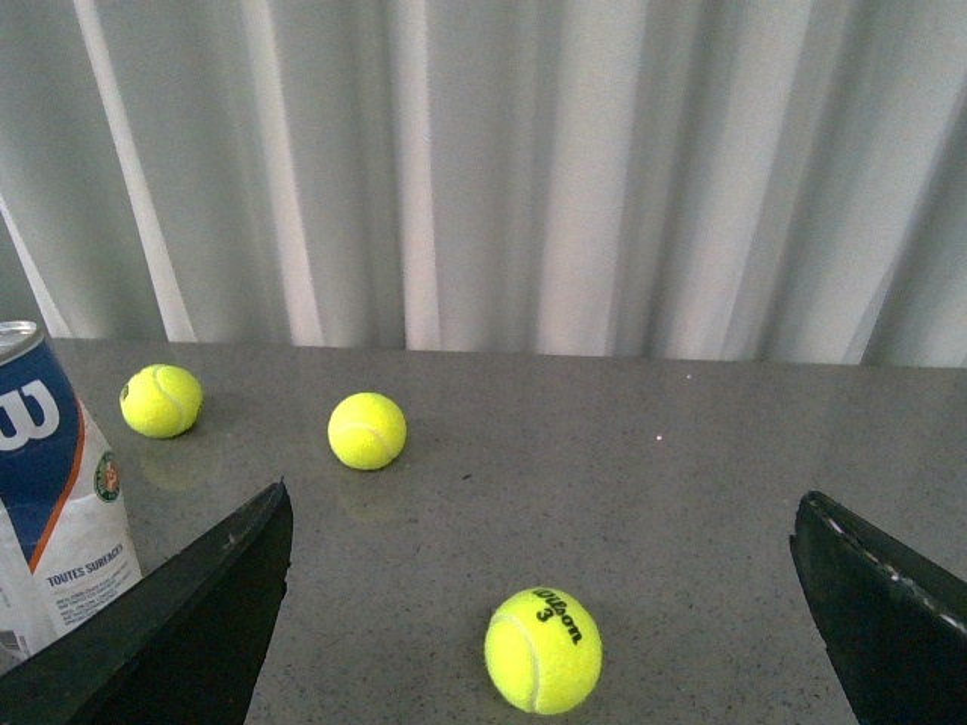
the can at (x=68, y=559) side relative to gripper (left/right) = left
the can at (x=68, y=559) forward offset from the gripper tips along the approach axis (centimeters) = 12.6
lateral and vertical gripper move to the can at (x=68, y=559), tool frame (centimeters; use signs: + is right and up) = -20.8, -15.3
